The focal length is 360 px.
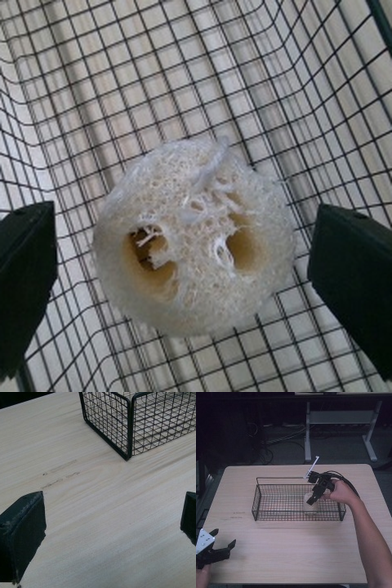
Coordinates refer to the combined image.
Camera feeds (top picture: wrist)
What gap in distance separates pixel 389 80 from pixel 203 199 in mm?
145

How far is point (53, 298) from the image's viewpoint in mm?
182

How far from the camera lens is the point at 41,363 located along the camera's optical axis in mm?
180

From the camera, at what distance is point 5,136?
18.7 cm

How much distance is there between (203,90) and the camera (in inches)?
7.58

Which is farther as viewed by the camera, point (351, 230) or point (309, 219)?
point (309, 219)

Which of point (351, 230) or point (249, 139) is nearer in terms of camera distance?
point (351, 230)

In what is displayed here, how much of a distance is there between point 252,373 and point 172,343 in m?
0.042

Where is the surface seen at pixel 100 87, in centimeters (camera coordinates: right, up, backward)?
(-5.3, 6.0, -19.1)

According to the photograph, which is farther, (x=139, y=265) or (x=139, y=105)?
(x=139, y=105)

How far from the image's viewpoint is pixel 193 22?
196 millimetres

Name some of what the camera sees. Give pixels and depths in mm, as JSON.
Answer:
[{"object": "loofah", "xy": [195, 237], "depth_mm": 107}]

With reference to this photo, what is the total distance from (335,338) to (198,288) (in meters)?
0.112

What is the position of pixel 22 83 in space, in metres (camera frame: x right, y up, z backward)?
(-0.098, 0.064, -0.189)

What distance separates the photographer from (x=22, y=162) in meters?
0.185

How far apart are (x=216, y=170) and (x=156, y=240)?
29 millimetres

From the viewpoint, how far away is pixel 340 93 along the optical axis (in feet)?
0.635

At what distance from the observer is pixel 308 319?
0.186 m
